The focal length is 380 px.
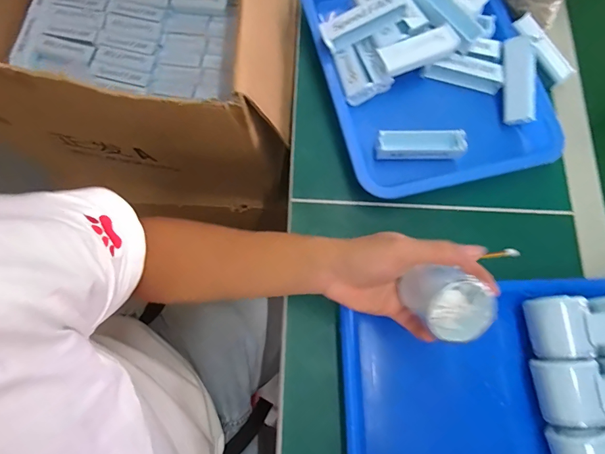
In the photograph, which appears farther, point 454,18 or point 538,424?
point 454,18

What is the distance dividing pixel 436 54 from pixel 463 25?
5.5 cm

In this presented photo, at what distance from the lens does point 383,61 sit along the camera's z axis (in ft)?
1.502

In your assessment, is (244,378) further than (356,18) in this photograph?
Yes

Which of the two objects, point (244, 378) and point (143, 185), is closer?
point (244, 378)

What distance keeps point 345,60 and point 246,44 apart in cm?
15.2

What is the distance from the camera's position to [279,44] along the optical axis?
1.513 feet

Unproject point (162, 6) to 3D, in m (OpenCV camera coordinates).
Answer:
(-0.250, -0.393, 0.675)

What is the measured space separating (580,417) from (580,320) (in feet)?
0.294

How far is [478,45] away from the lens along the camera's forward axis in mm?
497

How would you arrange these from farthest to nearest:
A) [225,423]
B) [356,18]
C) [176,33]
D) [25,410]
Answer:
[176,33] → [225,423] → [356,18] → [25,410]

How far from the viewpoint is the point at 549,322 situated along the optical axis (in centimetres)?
38.6

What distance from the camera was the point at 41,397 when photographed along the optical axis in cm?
18.5

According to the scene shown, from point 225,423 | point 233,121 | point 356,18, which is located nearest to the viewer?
point 233,121

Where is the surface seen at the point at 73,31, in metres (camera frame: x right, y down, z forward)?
(-0.400, -0.341, 0.660)

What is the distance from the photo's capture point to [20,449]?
0.561 feet

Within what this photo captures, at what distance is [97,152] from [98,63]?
0.196 metres

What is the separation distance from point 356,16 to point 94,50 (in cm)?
48.0

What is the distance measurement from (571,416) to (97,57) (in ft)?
2.730

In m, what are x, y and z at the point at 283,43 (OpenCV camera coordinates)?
(-0.024, -0.230, 0.475)

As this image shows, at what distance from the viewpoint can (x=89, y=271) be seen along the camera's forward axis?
0.231 m

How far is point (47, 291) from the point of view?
7.64 inches

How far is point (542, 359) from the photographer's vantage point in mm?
384
